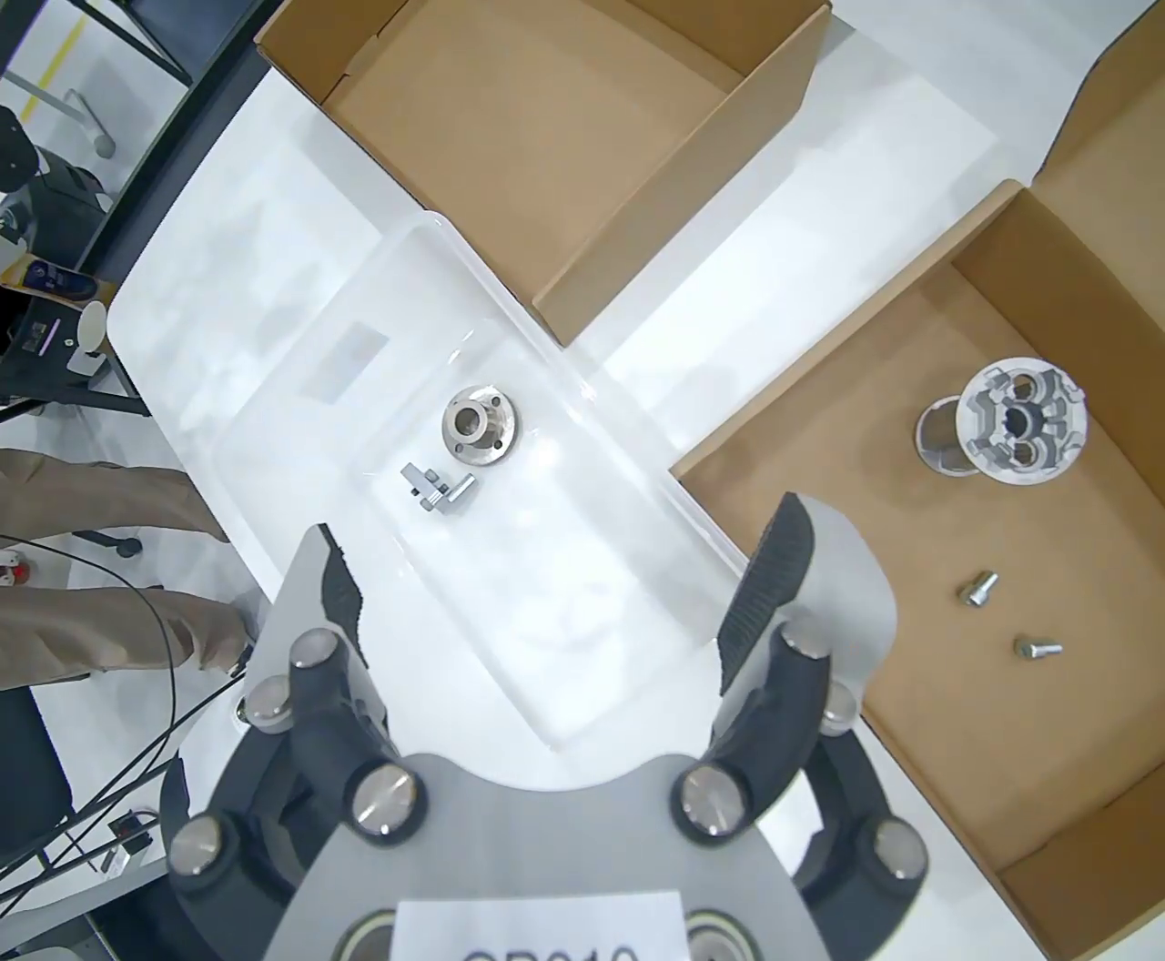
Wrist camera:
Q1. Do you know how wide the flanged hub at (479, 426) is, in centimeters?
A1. It measures about 6 centimeters.

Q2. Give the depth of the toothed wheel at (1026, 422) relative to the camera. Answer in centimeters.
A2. Around 18 centimeters.

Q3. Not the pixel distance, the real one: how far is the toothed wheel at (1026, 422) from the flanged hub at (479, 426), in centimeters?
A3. Looks like 29 centimeters.

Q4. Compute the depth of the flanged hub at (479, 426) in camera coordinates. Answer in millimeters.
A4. That's 292 millimeters.

